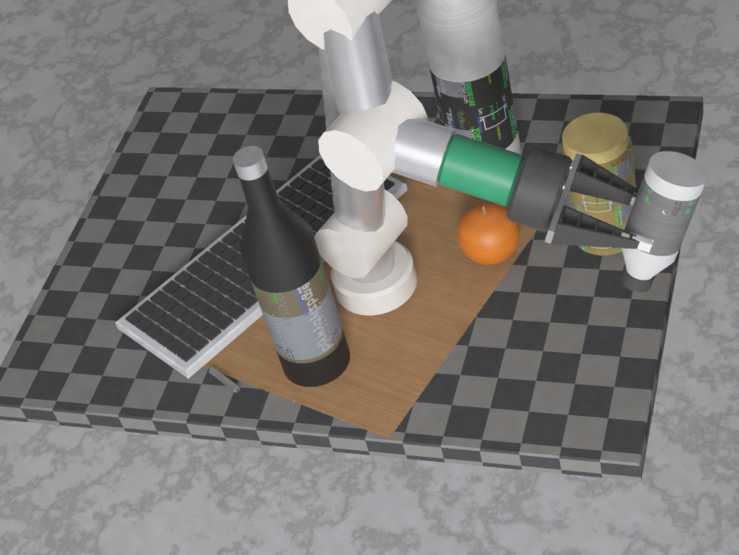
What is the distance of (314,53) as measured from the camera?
3262 millimetres

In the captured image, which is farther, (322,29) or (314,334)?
(314,334)

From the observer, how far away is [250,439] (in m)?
1.62

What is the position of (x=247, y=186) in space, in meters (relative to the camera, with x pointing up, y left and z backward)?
(0.088, 0.117, -1.452)

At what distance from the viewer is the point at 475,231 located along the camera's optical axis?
1.66 m

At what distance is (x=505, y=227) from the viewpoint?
1.66 m

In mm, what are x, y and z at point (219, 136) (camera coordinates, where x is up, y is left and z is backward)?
(182, 195, -1958)

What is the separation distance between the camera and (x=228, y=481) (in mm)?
2495

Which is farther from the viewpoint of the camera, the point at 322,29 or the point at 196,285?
the point at 196,285

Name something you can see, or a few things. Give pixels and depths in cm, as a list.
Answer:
- bottle [662, 215]: 132.4 cm

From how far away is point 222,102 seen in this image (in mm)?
2008

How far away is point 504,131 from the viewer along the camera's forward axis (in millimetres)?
1758

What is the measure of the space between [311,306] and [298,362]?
8.2 cm

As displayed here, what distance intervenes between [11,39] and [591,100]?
203.1 cm

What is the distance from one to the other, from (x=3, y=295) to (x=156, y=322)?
1282 mm

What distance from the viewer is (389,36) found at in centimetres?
325.2

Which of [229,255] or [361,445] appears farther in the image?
[229,255]

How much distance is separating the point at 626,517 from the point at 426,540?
1.009ft
